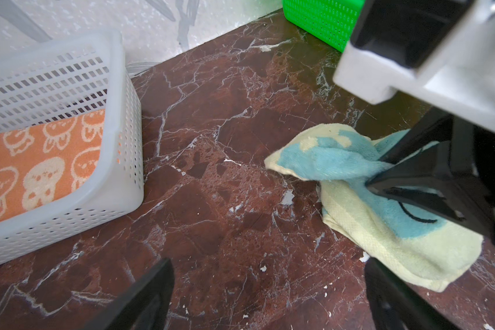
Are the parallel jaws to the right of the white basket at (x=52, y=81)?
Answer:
yes
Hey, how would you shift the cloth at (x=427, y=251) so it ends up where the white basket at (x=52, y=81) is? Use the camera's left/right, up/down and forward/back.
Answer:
17.5 inches to the left; 6.9 inches up; 5.5 inches forward
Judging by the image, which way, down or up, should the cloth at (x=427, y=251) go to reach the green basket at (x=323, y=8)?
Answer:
up
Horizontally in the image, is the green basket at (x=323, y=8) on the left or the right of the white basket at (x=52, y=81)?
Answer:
right
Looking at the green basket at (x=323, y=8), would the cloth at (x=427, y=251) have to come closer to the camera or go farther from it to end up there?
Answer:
farther
